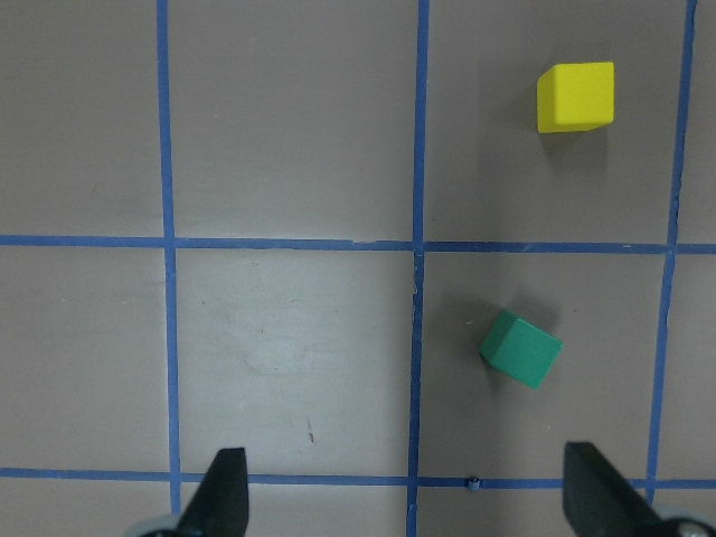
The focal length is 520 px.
Find the depth of the spot at (31, 242). Give it in centimetres. 49.6 cm
For this image, determine the depth of the spot at (312, 96). Give it in centimetres. 47.9 cm
does the camera sit more than 66 cm from the spot at (169, 316)
Write 1 for yes and 0 for no. 0
The spot at (104, 237) is how far from the camera? Give it in centimetres. 49.5 cm
Straight-line distance, the spot at (104, 237) to the spot at (31, 242)? Give it in centimetres. 7.1 cm
How far from the camera would you say the spot at (498, 321) is? Give it in centimetres. 49.1 cm
